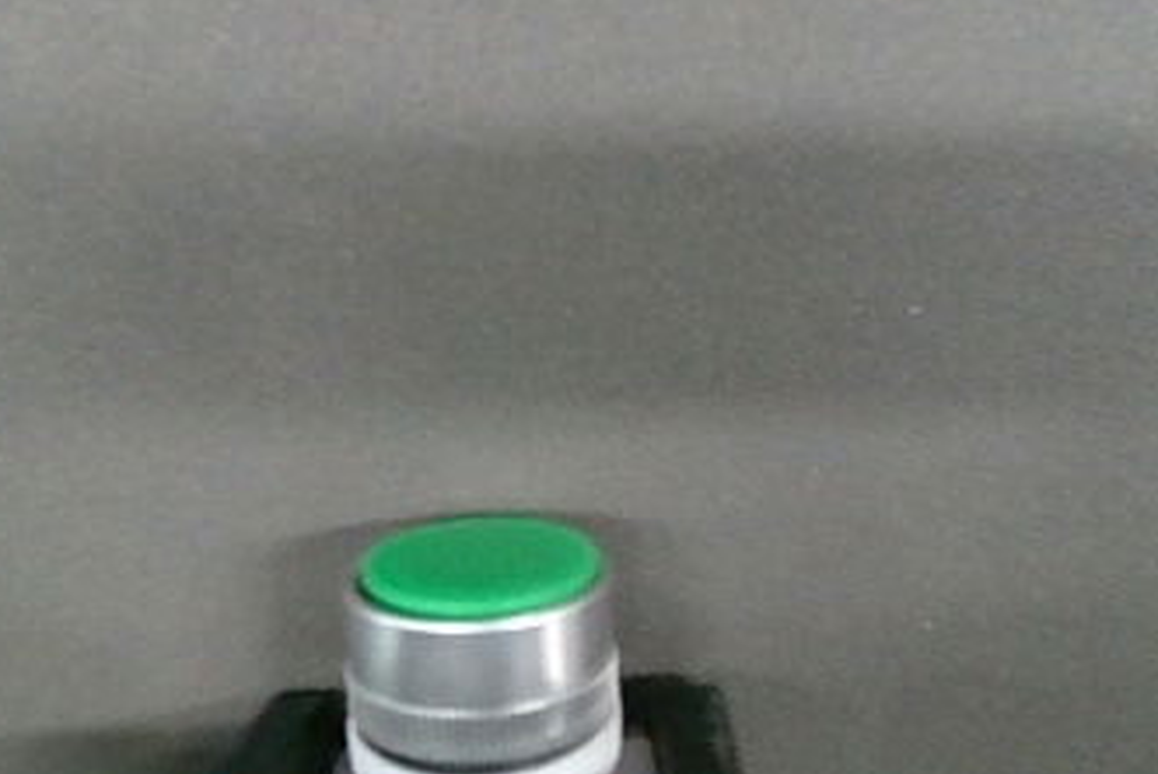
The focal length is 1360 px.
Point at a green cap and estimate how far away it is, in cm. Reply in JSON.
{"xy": [477, 565], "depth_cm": 13.9}
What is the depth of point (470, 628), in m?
0.13
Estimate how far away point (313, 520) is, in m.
0.15
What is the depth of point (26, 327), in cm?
14.1
